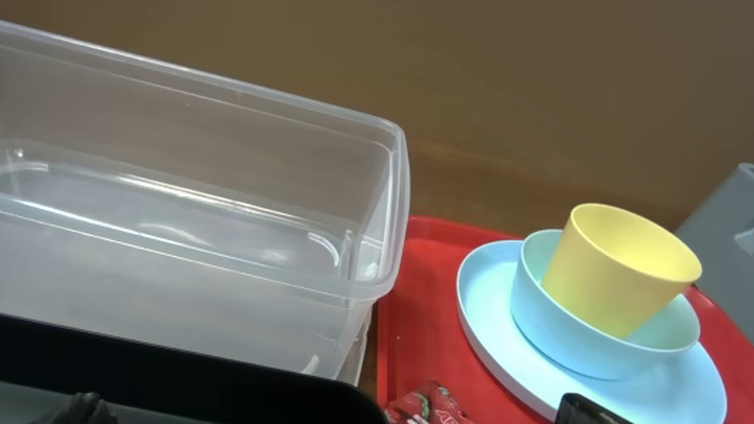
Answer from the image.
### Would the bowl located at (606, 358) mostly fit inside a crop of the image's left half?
No

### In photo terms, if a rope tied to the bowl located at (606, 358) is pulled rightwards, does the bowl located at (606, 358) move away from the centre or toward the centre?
Away from the centre

